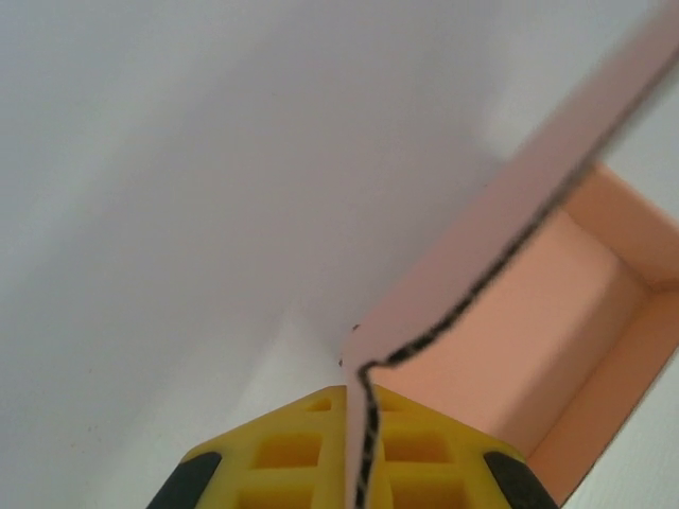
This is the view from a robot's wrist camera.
Judge whether the surface at (642, 477) lies more than 3 in away from the camera.
=> yes
Would you say the surface at (671, 246) lies more than 3.7 in from where the camera is?
=> yes
Distance of the paper box located at (573, 308) from the lens? Roughly is fine.
=> 9 in
Say the depth of the surface at (403, 199). Roughly is fine.
=> 9 in
Find the distance between the surface at (459, 136) and the camera. Roughly is fine.
=> 10 in
